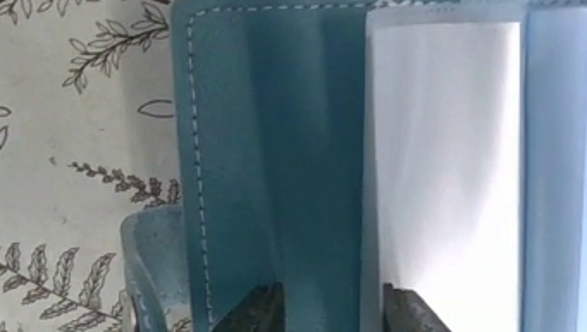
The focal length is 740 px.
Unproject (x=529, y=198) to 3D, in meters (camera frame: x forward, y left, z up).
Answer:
(0.157, -0.051, -0.007)

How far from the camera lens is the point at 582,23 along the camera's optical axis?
0.15 meters

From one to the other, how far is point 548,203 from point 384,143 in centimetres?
4.0

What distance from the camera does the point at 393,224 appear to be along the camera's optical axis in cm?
14.8

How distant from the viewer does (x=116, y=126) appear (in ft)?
0.54

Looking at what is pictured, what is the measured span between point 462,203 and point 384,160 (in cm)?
1.9

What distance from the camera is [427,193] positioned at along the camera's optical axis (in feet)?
0.49

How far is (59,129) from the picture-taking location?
163mm

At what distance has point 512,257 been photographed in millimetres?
154

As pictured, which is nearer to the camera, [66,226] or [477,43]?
[477,43]

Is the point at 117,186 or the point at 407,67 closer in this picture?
the point at 407,67

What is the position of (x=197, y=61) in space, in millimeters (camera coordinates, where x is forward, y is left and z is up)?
(151, 19, 21)

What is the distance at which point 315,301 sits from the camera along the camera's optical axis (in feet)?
0.52

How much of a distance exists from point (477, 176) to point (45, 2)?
97 mm

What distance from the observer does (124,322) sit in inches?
6.66

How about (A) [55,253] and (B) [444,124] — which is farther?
(A) [55,253]

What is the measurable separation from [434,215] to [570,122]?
0.04 metres

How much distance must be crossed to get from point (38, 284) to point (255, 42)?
7.3 centimetres

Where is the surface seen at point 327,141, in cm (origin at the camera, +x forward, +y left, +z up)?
(15.4, -0.7, 0.5)

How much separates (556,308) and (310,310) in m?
0.06

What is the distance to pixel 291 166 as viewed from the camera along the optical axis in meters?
0.15
